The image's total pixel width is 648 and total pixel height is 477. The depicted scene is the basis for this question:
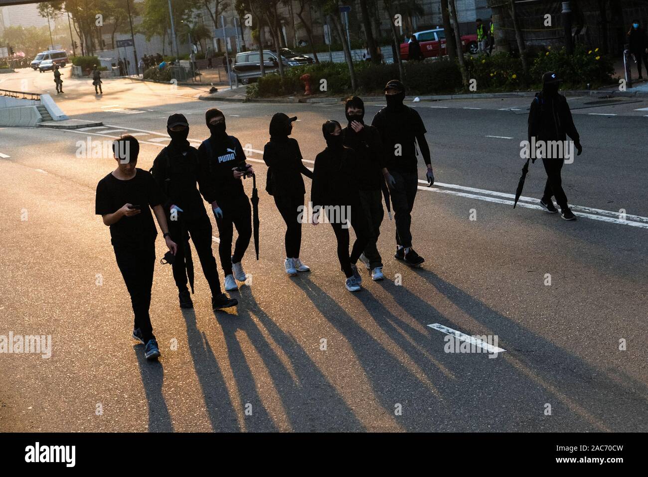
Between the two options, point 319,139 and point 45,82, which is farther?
point 45,82

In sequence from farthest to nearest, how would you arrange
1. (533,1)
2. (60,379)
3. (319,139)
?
(533,1) → (319,139) → (60,379)

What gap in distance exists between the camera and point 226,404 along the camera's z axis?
20.2ft

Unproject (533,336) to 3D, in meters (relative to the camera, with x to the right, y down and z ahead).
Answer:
(1.70, 0.80, 6.93)

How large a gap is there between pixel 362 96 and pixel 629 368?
27324 mm

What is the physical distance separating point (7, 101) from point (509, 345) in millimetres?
39290

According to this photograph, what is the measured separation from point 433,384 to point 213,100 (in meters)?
37.3

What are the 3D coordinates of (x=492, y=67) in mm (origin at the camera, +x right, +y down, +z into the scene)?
(5630, -5713, 28438)

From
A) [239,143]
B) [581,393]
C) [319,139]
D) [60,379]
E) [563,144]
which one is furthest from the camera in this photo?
[319,139]

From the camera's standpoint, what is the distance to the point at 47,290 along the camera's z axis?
985cm

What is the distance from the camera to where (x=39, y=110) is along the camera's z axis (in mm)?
38594

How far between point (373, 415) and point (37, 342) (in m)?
3.77

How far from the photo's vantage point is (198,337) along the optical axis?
7.79m

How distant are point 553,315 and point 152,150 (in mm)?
16664

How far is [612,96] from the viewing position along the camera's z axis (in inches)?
923

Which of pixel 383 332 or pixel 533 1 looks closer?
pixel 383 332

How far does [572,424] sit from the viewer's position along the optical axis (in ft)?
17.4

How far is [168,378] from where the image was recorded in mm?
6809

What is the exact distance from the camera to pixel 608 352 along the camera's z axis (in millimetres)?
6445

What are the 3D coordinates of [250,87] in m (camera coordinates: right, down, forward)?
(-3.44, -7.12, 40.12)

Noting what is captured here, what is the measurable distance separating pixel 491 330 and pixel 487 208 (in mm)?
4978

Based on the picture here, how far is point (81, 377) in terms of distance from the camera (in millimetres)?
6980

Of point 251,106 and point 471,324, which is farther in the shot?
point 251,106
